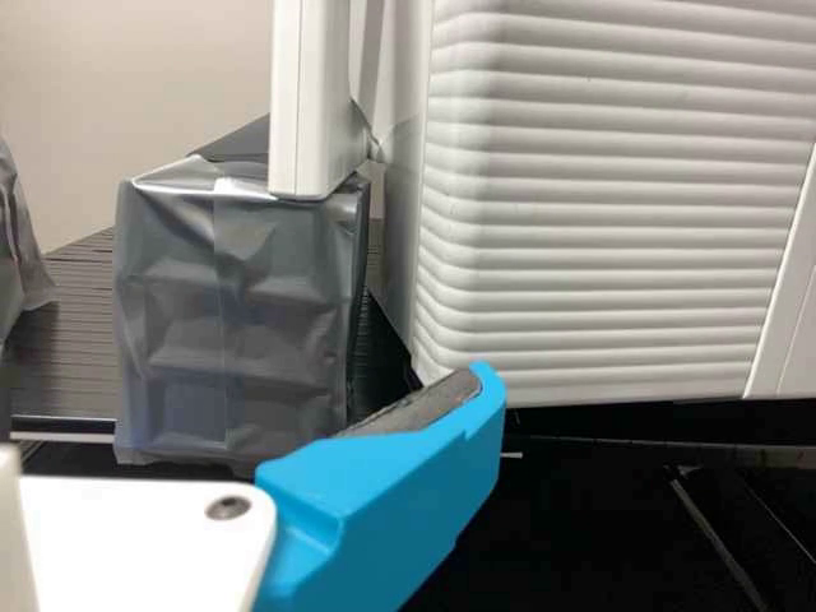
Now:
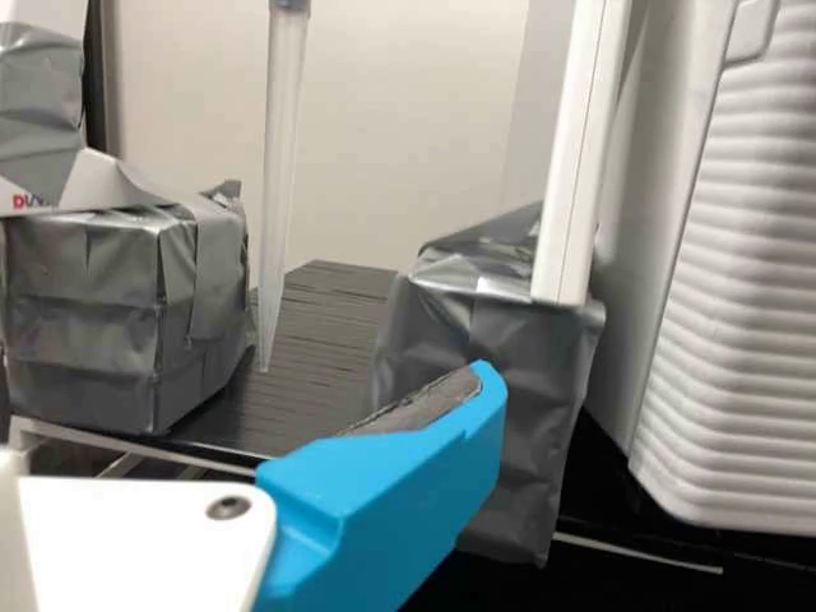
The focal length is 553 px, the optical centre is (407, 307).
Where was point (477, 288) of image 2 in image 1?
[214, 189]
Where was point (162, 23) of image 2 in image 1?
out of view
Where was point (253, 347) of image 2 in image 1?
[51, 305]
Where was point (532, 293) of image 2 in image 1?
[270, 188]
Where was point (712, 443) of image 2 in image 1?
[465, 325]
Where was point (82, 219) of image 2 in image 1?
out of view
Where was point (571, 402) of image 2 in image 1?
[338, 304]
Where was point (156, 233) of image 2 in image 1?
out of view
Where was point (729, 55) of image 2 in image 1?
out of view
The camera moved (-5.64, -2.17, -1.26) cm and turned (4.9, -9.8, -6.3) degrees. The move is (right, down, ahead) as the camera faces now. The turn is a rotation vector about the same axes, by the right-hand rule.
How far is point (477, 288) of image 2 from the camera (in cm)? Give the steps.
In image 1: (214, 189)
Lens distortion: small
Corrected for the turn = (214, 189) rotated by (-4.9, 9.8, 6.3) degrees = (328, 227)
Parallax in x = 328 - 477 = -149 px
Pixels from centre = 328 - 407 = -79 px
Depth = (focal length * move right - pixels from centre * move ahead) / parallax = (553 * (-5.64) - (-79) * (-1.26)) / (-149) = (-3118.92 - 99.54) / (-149) = -3218.46 / (-149) = 21.6 cm
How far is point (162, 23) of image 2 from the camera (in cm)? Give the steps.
In image 1: out of view, so can't triangulate
Depth by eye ~ 85.6 cm
